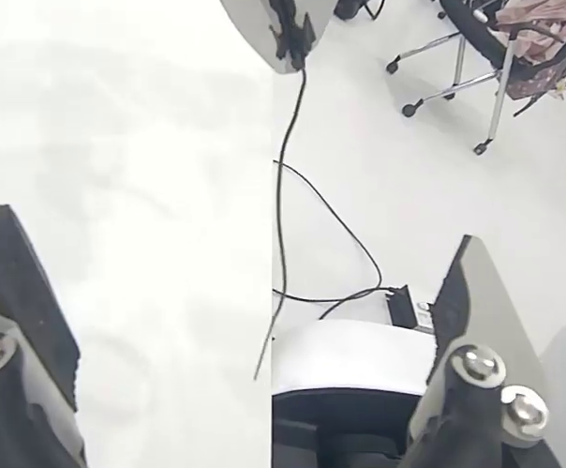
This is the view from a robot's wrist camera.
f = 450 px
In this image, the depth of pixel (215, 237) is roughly 14.5 in.
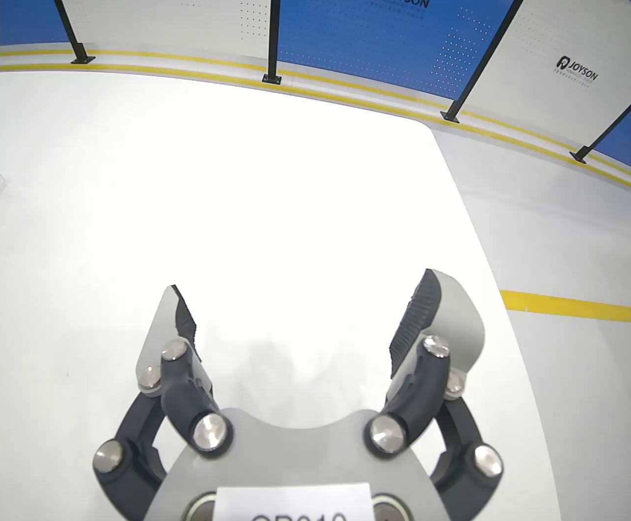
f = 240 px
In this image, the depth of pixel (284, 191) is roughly 11.0 in.
